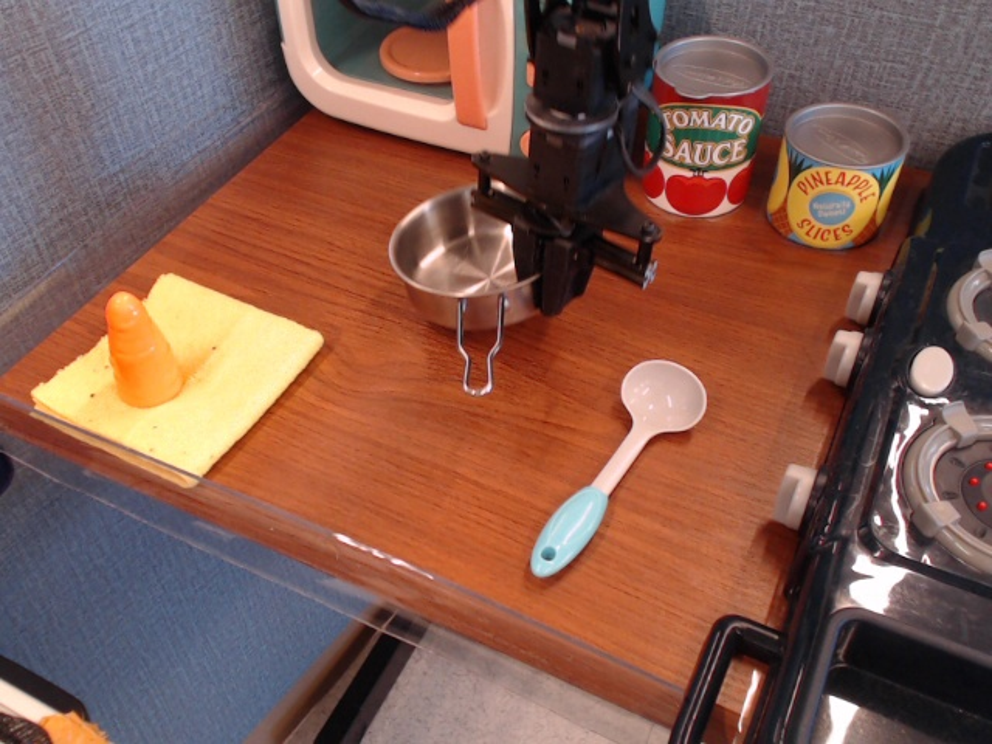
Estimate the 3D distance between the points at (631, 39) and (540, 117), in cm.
4.8
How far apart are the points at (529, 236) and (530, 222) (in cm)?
0.7
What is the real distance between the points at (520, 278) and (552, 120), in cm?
9.5
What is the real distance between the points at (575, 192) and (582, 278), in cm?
6.4
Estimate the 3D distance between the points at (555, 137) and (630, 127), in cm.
4.3
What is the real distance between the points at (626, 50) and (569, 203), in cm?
7.4
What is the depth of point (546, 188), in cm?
42.4
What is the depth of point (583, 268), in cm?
44.5
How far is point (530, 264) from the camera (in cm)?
45.7
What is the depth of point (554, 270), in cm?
44.5
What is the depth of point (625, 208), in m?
0.427
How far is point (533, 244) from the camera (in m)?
0.449
